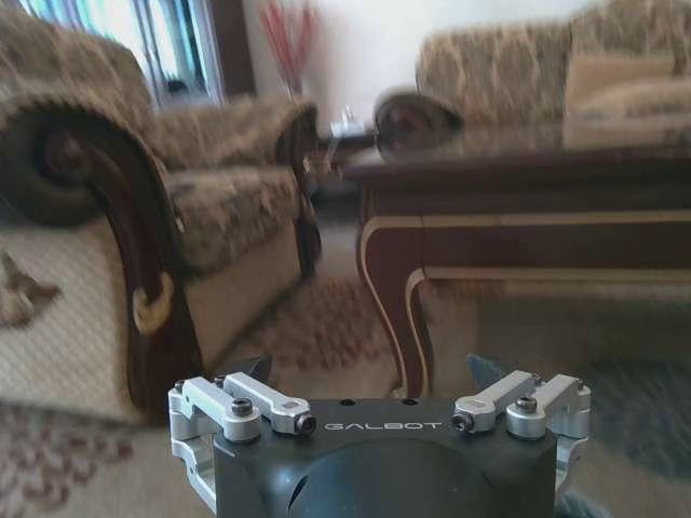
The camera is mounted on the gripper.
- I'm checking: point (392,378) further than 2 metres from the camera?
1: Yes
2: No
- 2
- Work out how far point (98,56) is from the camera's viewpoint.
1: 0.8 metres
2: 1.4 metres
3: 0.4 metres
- 2
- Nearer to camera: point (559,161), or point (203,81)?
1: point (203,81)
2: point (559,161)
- 2
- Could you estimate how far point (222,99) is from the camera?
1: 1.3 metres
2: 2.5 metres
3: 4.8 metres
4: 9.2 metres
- 2
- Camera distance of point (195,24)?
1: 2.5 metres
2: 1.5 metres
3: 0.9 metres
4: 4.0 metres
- 1
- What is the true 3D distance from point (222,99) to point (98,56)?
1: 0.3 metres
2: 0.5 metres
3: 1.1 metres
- 3
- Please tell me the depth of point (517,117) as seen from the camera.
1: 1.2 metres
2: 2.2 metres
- 2
